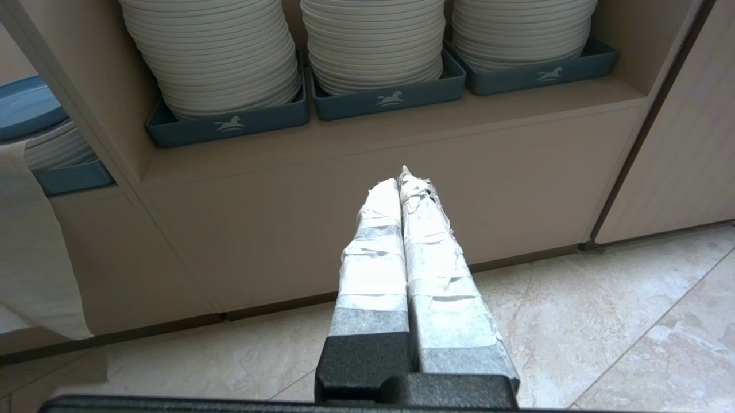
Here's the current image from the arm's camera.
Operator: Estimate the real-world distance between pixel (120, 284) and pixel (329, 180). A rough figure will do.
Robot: 0.44m
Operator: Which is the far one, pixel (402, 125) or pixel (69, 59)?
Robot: pixel (402, 125)
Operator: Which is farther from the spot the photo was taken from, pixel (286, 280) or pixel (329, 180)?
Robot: pixel (286, 280)
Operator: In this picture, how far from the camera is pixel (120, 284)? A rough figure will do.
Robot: 0.68m
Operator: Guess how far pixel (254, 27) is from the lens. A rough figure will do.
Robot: 0.55m
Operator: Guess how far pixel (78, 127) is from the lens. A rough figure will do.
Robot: 0.48m
